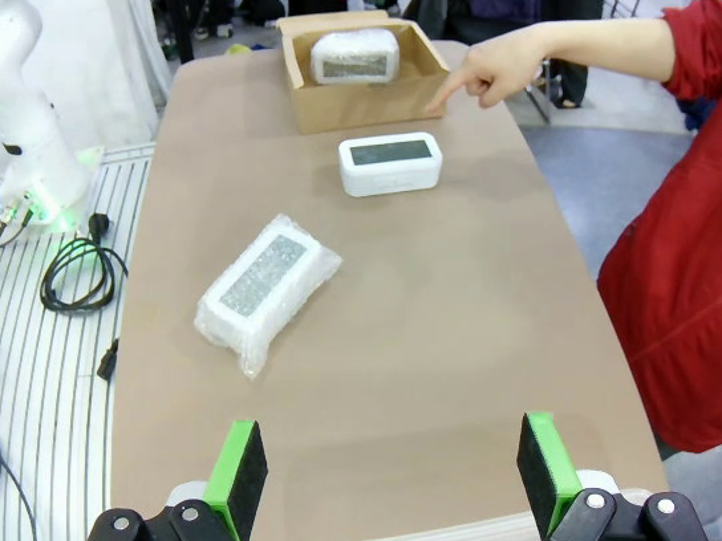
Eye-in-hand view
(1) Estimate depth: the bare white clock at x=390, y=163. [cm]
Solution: 63 cm
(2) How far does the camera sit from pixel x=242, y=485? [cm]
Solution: 11 cm
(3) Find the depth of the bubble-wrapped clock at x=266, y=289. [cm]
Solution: 50 cm
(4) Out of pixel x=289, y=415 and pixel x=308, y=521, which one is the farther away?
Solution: pixel x=289, y=415
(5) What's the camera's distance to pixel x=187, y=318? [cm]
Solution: 54 cm
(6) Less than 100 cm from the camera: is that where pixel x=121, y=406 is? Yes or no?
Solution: yes
